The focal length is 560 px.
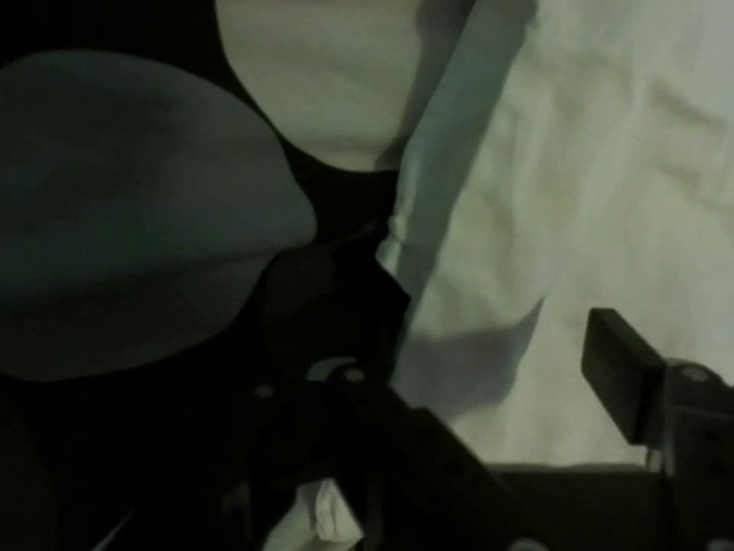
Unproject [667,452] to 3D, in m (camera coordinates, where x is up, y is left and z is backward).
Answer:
(-0.029, -0.050, -0.091)

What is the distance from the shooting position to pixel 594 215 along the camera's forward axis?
0.173m

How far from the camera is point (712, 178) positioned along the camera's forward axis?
191 mm

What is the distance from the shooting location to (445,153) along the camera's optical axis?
0.154m

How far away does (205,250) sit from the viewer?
14.8cm

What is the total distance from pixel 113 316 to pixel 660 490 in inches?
4.96

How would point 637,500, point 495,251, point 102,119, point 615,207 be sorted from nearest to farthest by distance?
point 637,500, point 102,119, point 495,251, point 615,207

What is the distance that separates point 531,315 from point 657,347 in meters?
0.073

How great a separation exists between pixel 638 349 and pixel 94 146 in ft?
0.448

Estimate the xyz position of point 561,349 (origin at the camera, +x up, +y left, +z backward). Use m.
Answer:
(-0.026, -0.070, -0.199)

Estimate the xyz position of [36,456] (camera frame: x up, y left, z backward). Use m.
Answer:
(-0.044, 0.079, -0.137)

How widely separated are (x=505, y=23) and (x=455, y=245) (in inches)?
2.34

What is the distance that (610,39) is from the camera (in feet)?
0.462

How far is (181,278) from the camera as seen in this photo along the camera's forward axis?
14.8cm

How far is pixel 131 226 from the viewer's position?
138 millimetres

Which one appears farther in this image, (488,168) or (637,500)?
(488,168)

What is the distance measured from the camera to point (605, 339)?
15.0cm

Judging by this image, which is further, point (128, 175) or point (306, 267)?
point (306, 267)

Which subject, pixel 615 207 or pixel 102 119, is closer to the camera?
pixel 102 119

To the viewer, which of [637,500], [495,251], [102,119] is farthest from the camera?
[495,251]

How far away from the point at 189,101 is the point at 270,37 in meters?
0.026

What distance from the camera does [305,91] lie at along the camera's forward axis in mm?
153

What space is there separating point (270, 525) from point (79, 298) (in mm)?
72
